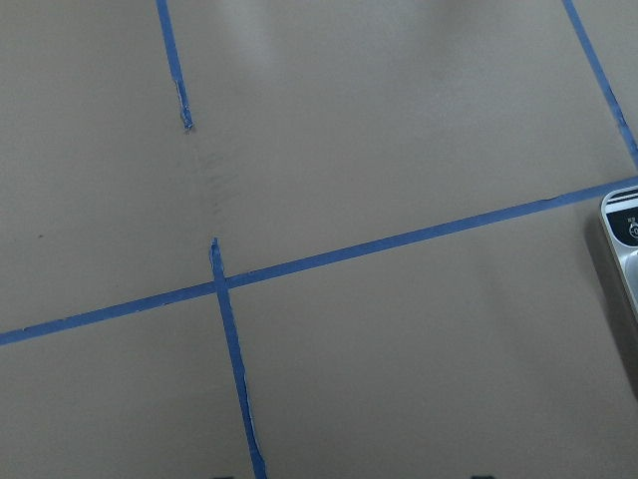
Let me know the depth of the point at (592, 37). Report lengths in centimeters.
45.9 cm.
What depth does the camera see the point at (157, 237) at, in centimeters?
40.9 cm.
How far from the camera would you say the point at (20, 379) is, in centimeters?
38.1 cm.
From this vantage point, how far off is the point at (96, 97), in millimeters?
437 mm.
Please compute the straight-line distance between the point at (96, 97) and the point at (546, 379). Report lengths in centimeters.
47.6 cm.
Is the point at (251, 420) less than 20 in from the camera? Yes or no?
Yes.
